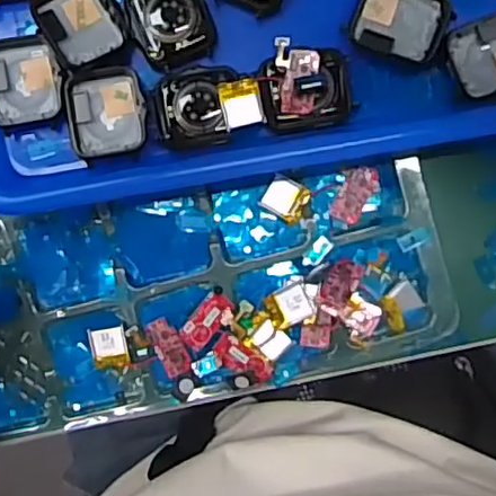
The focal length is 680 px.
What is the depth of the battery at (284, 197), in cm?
33.4
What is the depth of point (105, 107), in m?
0.320
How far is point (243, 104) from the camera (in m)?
0.314
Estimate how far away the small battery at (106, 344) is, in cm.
34.2
